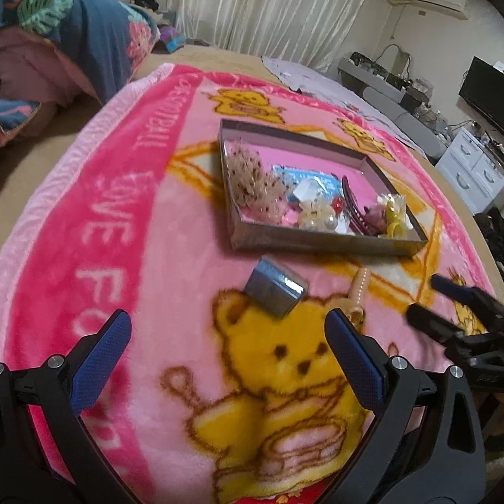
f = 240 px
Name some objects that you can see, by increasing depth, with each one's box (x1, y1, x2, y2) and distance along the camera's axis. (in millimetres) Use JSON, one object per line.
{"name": "silver metallic box", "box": [244, 256, 309, 318], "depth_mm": 173}
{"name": "gray open box", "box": [220, 119, 428, 256], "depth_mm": 213}
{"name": "spotted tulle scrunchie", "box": [226, 143, 289, 224], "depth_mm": 249}
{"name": "blue plastic packet", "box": [272, 165, 343, 204], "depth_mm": 335}

